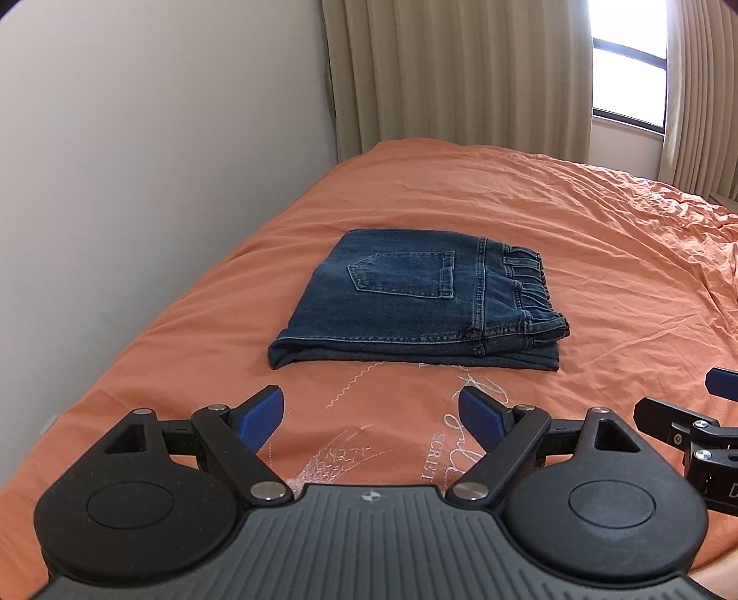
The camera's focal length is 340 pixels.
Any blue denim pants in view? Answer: Yes
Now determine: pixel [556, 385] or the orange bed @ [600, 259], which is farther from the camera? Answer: The orange bed @ [600, 259]
